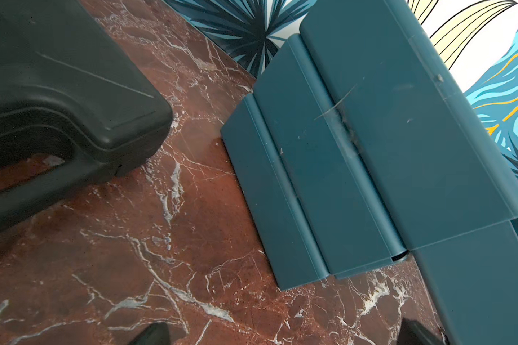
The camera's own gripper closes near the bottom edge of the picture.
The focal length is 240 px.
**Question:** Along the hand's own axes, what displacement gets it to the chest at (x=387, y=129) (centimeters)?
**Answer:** In the end effector's own frame, reaching the chest at (x=387, y=129) takes a move of 8 cm to the right, 5 cm up and 12 cm forward.

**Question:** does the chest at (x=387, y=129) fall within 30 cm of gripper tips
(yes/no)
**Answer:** yes

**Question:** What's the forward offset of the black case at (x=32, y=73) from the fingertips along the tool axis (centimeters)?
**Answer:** Approximately 10 cm.

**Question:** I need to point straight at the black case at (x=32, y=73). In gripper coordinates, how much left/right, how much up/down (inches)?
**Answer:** Move the gripper 6 in to the left and 3 in up.

